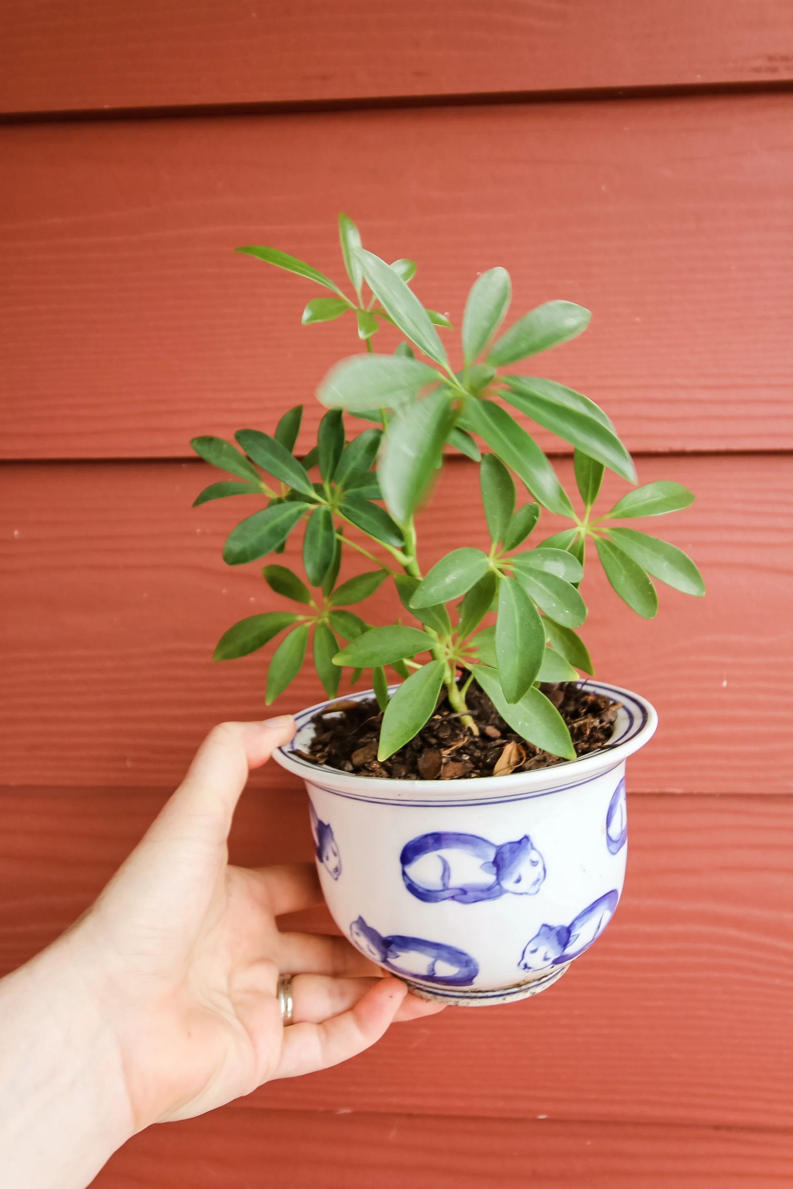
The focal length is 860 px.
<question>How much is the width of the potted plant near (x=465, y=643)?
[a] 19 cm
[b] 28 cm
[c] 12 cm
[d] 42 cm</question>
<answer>[a] 19 cm</answer>
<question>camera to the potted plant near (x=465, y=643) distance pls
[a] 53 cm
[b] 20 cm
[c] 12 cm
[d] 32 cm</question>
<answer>[d] 32 cm</answer>
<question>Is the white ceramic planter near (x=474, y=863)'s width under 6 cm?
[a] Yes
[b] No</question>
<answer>[b] No</answer>
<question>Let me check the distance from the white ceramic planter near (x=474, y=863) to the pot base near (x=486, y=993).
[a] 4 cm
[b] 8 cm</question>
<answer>[b] 8 cm</answer>
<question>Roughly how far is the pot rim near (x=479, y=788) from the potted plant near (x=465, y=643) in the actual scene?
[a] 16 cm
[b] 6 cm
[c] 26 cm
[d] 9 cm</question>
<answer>[b] 6 cm</answer>
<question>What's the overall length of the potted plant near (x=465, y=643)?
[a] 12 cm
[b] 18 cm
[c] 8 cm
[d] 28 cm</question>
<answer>[d] 28 cm</answer>
